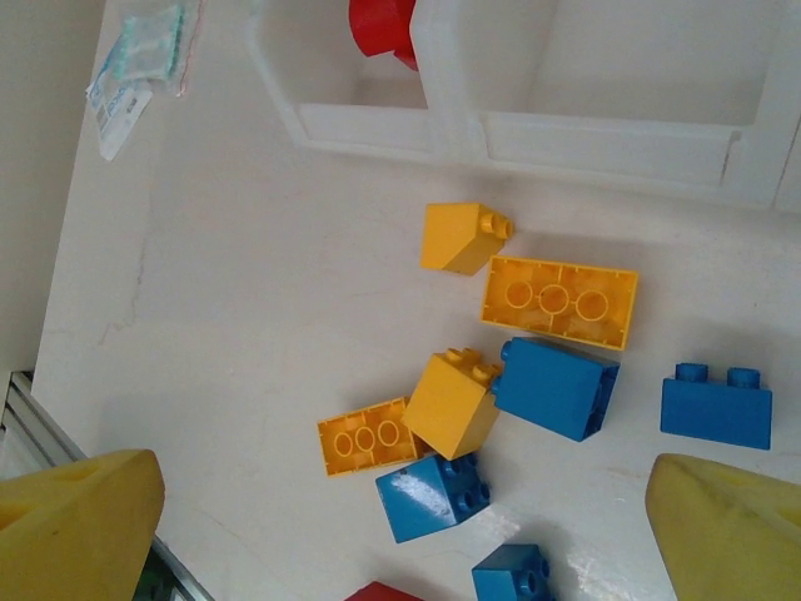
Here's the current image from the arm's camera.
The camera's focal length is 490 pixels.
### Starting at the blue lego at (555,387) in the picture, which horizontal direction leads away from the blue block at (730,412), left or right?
Left

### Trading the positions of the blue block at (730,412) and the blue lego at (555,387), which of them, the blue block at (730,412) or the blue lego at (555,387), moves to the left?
The blue block

